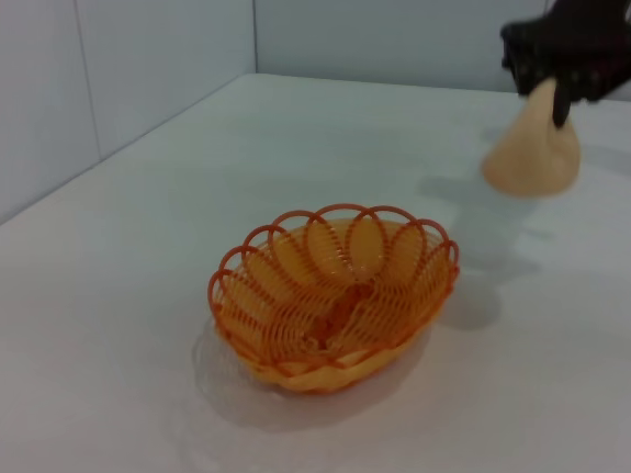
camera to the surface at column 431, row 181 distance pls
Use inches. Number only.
23.0

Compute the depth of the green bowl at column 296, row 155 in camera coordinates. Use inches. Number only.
Green bowl not found.

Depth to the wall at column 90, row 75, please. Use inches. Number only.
22.7

